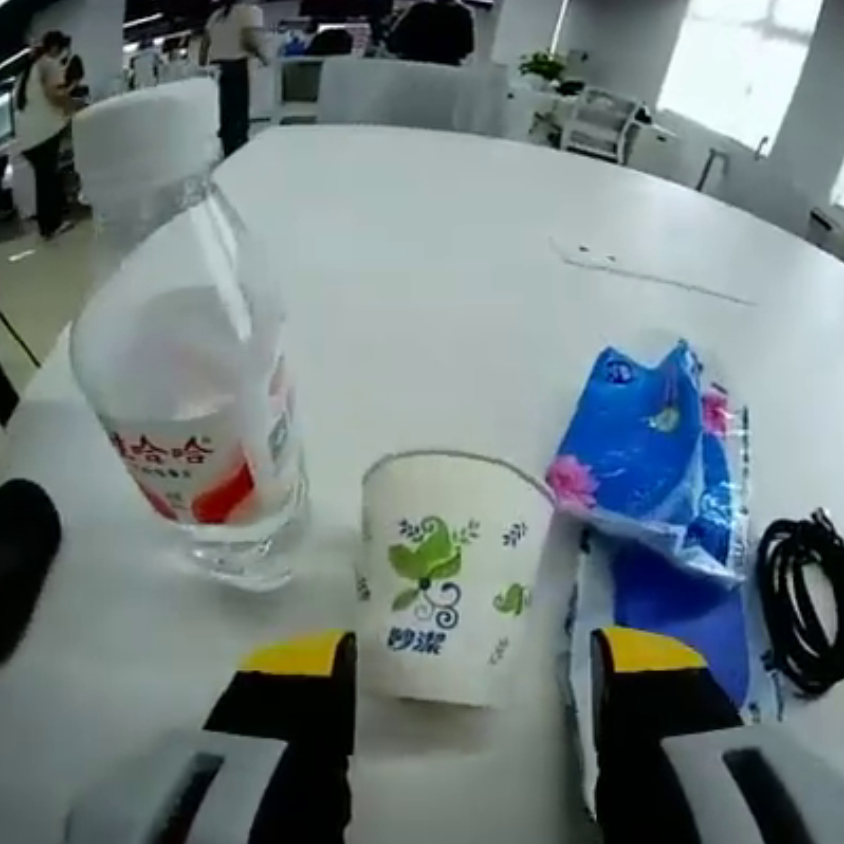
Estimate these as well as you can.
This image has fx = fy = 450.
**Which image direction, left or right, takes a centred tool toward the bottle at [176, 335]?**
left

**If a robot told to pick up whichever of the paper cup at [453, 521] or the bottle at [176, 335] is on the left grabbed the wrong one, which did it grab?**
the paper cup

